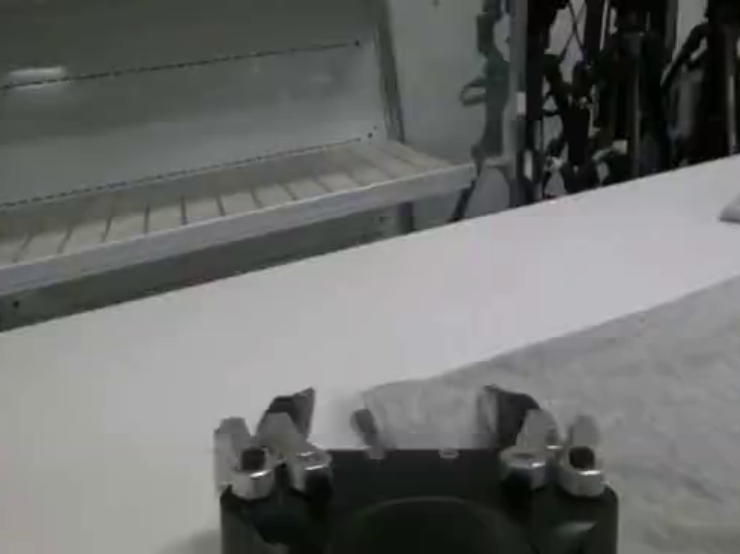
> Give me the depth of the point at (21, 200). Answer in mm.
959 millimetres.
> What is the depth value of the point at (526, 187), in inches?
40.7 inches.
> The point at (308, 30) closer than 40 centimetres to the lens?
No.
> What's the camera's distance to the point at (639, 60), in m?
1.101 metres.
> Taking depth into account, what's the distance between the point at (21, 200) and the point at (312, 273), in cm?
87.0 centimetres.
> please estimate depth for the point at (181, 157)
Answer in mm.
1036 millimetres.
